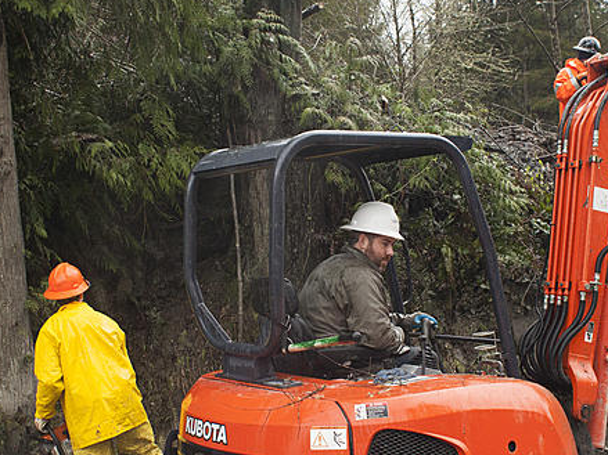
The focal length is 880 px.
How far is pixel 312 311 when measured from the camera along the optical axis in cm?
396

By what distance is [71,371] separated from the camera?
5.34 m

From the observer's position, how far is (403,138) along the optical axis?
13.1 ft

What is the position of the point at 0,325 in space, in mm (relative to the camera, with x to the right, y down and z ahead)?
(-2033, 662, 5982)

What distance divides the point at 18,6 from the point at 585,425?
14.5 feet

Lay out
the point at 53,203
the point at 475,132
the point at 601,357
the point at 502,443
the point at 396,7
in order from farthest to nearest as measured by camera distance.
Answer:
1. the point at 396,7
2. the point at 475,132
3. the point at 53,203
4. the point at 601,357
5. the point at 502,443

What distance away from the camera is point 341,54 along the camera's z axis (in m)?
8.05

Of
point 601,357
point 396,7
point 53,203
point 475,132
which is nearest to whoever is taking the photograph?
point 601,357

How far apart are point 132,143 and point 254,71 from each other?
46.7 inches

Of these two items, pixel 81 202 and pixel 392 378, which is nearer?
pixel 392 378

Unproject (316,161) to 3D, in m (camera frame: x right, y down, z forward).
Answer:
(0.07, -0.35, 4.63)

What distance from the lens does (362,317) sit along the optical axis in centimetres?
382

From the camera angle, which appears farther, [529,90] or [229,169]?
[529,90]

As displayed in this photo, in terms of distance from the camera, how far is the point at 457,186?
7.98 meters

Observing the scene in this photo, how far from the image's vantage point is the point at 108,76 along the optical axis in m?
7.05

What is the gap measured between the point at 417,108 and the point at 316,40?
1.21 metres

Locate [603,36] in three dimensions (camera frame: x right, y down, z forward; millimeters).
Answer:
(4760, -3039, 13878)

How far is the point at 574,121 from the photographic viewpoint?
465 cm

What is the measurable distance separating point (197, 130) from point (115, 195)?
0.90m

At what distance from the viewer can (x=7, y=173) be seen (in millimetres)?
6055

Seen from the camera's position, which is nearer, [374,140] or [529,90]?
[374,140]

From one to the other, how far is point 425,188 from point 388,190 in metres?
0.42

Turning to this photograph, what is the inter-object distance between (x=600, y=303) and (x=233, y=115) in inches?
150
